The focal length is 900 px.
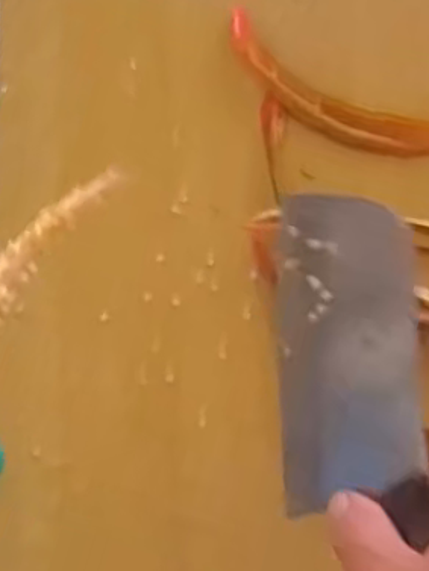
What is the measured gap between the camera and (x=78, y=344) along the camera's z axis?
477mm

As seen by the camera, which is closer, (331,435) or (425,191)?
(331,435)

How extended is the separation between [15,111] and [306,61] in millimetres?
168

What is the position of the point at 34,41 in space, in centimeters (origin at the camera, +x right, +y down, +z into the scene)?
(-10.6, -14.2, 51.8)

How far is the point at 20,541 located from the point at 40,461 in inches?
1.52

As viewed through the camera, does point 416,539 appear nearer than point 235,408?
Yes

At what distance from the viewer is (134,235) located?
484mm

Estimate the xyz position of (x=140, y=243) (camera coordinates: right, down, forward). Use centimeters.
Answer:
(-4.0, -2.3, 48.4)

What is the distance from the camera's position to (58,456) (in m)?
0.47

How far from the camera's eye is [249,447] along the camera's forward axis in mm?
456

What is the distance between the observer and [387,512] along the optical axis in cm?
36.9

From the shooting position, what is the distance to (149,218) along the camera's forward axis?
1.593 feet

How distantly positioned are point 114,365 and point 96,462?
1.89 inches

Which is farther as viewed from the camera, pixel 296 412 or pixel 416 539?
pixel 296 412

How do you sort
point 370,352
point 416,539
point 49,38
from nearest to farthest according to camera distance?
point 416,539
point 370,352
point 49,38

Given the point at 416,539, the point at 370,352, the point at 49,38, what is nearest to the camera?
the point at 416,539

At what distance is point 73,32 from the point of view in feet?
1.69

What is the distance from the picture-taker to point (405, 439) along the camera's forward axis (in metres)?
0.38

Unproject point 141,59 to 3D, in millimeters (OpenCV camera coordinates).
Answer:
(-42, -128, 505)

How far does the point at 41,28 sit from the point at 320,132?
0.578 feet

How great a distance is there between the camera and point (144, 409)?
46.9 centimetres

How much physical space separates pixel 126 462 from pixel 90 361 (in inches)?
2.12

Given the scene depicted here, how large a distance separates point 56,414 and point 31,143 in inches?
5.87
